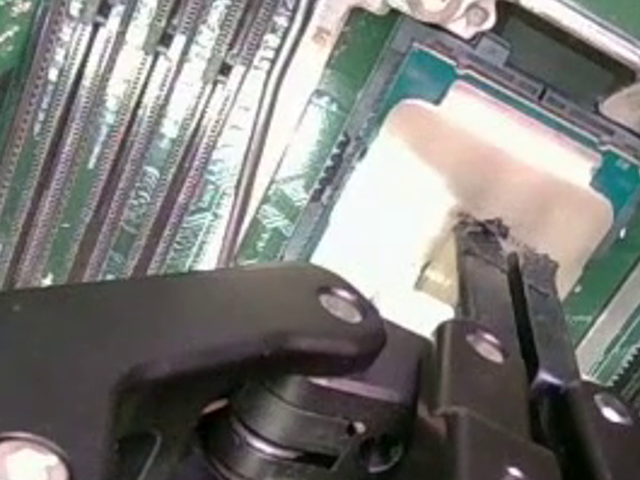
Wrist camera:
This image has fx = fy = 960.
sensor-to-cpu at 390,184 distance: 16.2 cm
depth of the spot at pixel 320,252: 17.0 cm
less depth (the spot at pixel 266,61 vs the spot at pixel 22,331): the spot at pixel 22,331
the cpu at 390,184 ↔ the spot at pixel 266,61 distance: 2.8 cm
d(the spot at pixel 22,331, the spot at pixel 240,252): 8.8 cm
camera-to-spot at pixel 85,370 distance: 8.6 cm
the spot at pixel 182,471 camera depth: 10.9 cm
